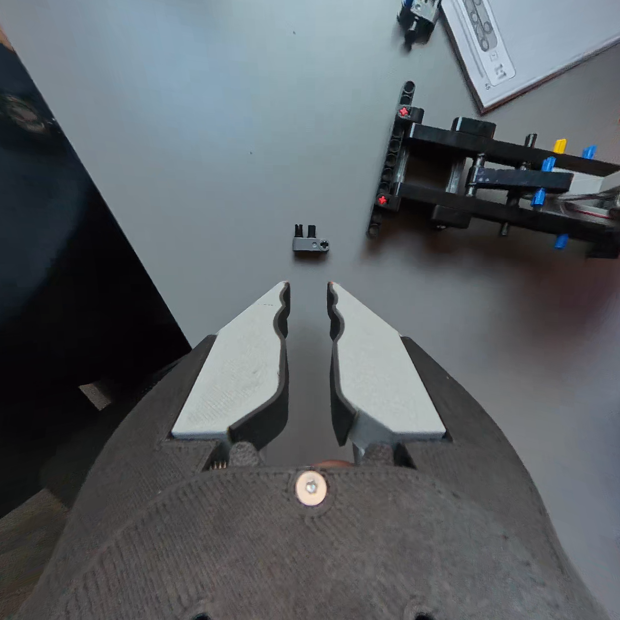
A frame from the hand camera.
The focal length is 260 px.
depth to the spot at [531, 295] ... 177 millimeters
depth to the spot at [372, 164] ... 165 millimeters
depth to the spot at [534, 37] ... 159 millimeters
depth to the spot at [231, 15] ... 153 millimeters
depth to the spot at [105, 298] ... 254 millimeters
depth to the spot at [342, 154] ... 163 millimeters
